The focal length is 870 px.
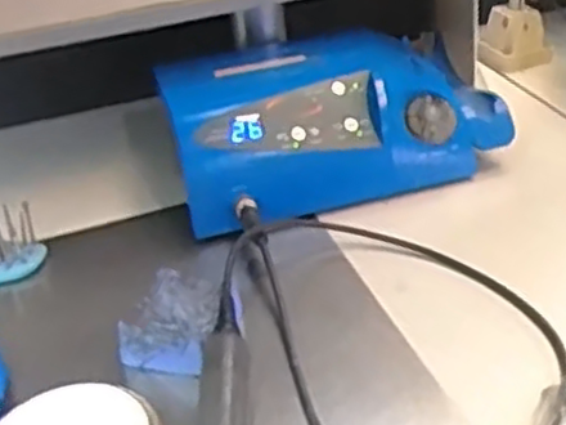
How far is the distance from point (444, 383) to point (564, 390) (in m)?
0.064

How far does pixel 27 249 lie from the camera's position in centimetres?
62.9

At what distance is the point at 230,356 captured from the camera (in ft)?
1.576

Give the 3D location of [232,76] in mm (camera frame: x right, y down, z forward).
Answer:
(-40, -109, 689)

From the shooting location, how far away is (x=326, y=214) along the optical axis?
0.643 meters

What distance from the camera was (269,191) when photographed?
2.089ft

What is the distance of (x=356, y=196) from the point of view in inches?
25.57

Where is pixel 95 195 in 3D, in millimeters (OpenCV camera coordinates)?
(-151, -16, 714)

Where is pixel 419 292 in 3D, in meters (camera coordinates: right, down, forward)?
(0.088, 0.050, 0.557)

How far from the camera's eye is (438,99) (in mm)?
669

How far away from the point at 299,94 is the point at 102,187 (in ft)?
0.619

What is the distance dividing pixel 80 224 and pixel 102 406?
0.231 metres

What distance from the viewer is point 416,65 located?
71.8 centimetres

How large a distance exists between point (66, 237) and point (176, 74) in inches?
6.17

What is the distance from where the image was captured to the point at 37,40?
0.672 meters

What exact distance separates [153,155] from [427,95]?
0.816 ft

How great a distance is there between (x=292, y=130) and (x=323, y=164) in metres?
0.034

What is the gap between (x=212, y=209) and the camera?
63.1cm
